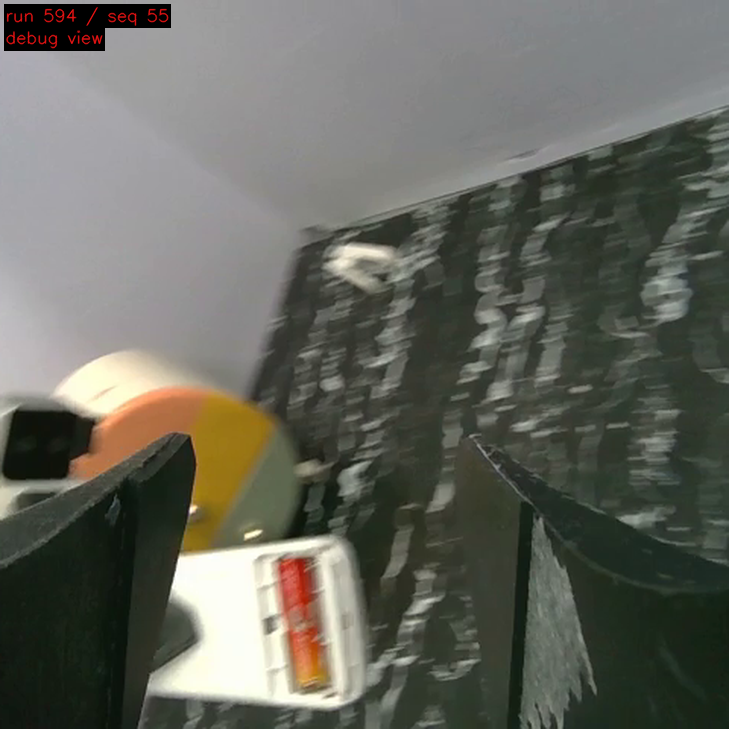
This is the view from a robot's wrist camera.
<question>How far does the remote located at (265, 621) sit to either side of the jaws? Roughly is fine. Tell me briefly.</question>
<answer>Something like 2 centimeters left.</answer>
